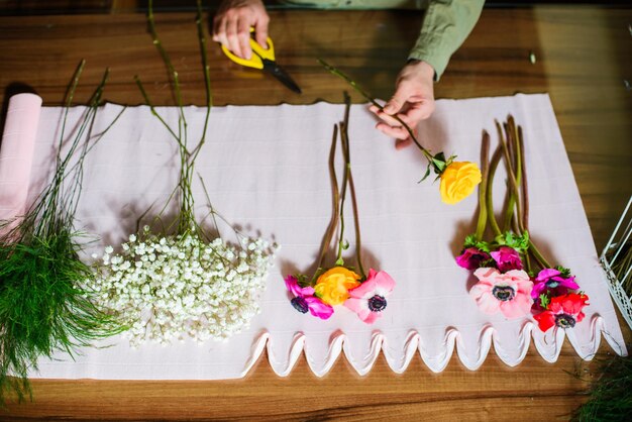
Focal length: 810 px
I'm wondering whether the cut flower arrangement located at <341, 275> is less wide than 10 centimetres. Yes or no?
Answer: no
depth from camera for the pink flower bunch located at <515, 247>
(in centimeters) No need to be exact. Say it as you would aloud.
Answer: one hundred eighteen centimetres
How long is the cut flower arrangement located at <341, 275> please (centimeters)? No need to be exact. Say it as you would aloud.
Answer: thirty-one centimetres
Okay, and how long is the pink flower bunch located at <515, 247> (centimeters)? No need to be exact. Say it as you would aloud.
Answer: thirty centimetres
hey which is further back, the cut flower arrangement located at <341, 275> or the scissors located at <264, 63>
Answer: the scissors
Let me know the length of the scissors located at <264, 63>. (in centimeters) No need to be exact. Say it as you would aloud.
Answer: fifteen centimetres
